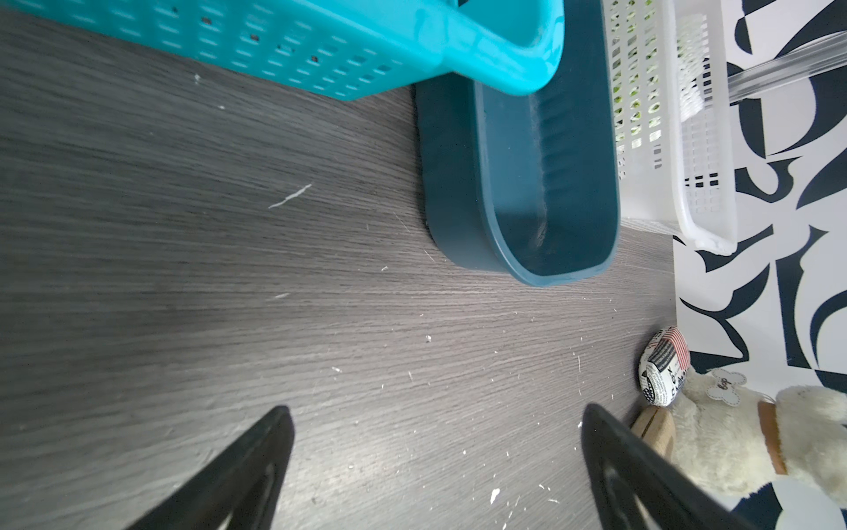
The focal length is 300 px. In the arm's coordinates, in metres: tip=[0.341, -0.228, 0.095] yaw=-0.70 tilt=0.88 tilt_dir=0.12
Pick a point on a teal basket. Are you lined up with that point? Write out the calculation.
Teal basket: at (336, 48)
Spot straight below the gripper: (336, 374)
Error right in the image ≈ -0.030 m
Error up in the image ≈ 0.118 m
Image right, in the arm's axes = (cos(yaw), sin(yaw)) = (cos(-0.70), sin(-0.70)) = (0.765, -0.644)
Image up, in the arm's axes = (-sin(yaw), cos(yaw)) = (0.644, 0.765)
Move = error right · image right + error up · image up = -0.030 · (0.765, -0.644) + 0.118 · (0.644, 0.765) = (0.053, 0.110) m
New position = tip + move = (0.341, -0.228) + (0.053, 0.110) = (0.394, -0.118) m
Distance to move = √(0.053² + 0.110²) = 0.122 m
Lined up (within 0.02 m)? 0.122 ≥ 0.02, so no
